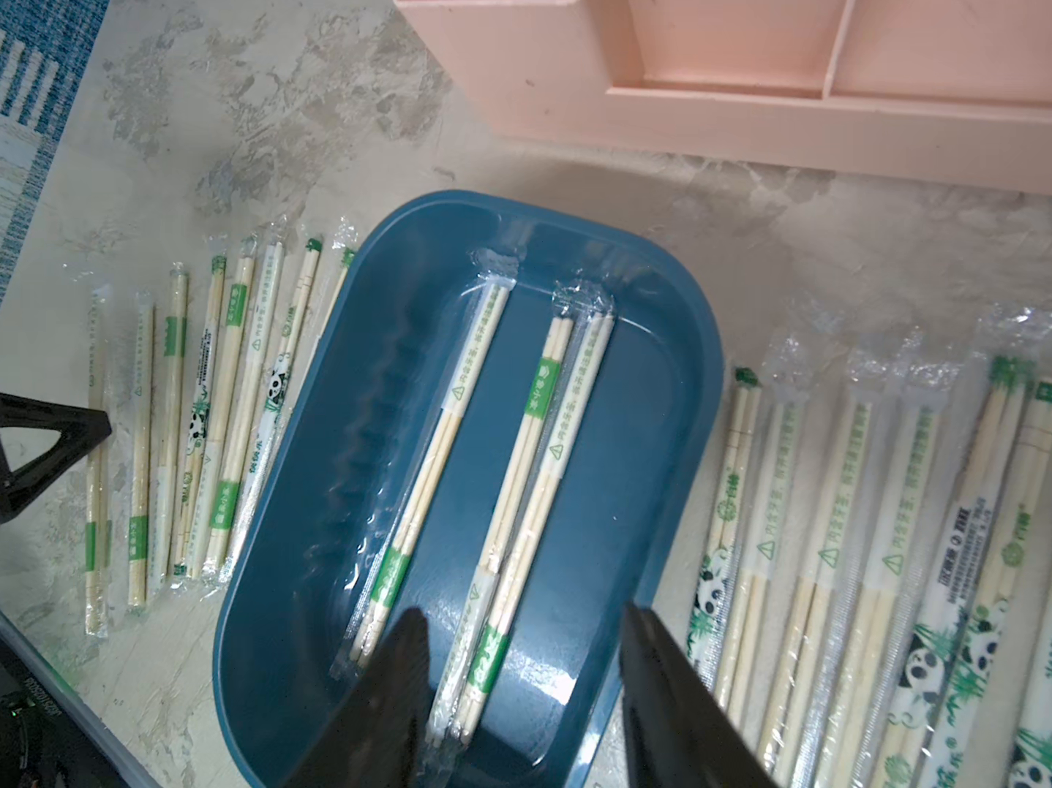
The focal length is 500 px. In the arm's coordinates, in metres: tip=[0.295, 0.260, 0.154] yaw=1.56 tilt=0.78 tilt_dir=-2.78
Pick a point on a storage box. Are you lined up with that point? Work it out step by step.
Storage box: at (639, 450)
Going straight down, the gripper lands at: (631, 569)
Gap right in the image ≈ 0.005 m
Gap up in the image ≈ 0.049 m
Image right, in the arm's axes = (cos(yaw), sin(yaw)) = (cos(1.56), sin(1.56)) = (0.011, 1.000)
Image up, in the arm's axes = (-sin(yaw), cos(yaw)) = (-1.000, 0.011)
Move = gap right × image right + gap up × image up = 0.005 × (0.011, 1.000) + 0.049 × (-1.000, 0.011) = (-0.049, 0.006) m
Goal = tip + move = (0.295, 0.260) + (-0.049, 0.006) = (0.246, 0.266) m
Length of the move = √((-0.049)² + 0.006²) = 0.049 m
Lined up (within 0.02 m)? 0.049 ≥ 0.02, so no
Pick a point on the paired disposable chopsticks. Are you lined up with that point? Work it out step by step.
Paired disposable chopsticks: at (536, 450)
Going straight down, the gripper lands at: (631, 569)
Gap right in the image ≈ -0.044 m
Gap up in the image ≈ 0.050 m
Image right, in the arm's axes = (cos(yaw), sin(yaw)) = (cos(1.56), sin(1.56)) = (0.011, 1.000)
Image up, in the arm's axes = (-sin(yaw), cos(yaw)) = (-1.000, 0.011)
Move = gap right × image right + gap up × image up = -0.044 × (0.011, 1.000) + 0.050 × (-1.000, 0.011) = (-0.050, -0.043) m
Goal = tip + move = (0.295, 0.260) + (-0.050, -0.043) = (0.245, 0.217) m
Length of the move = √((-0.050)² + (-0.043)²) = 0.066 m
Lined up (within 0.02 m)? 0.066 ≥ 0.02, so no
